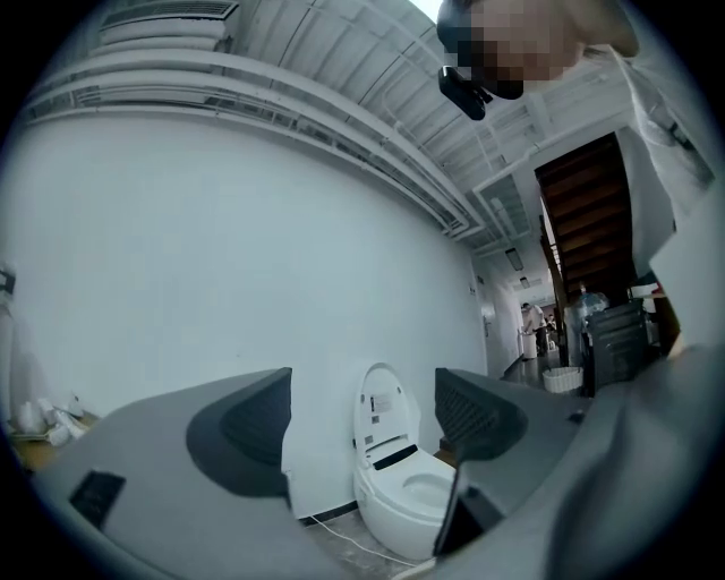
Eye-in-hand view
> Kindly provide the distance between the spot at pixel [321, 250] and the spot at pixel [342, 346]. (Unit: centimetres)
55.1 centimetres
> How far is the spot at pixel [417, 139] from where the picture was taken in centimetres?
128.6 centimetres
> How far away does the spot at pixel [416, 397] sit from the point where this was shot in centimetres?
108.8 centimetres
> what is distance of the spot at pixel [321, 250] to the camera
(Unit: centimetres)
96.5 centimetres
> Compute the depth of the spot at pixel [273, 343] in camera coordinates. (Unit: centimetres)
69.0 centimetres
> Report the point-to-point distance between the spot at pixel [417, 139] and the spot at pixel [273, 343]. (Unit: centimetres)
199.2 centimetres
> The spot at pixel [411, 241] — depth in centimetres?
157.4 centimetres
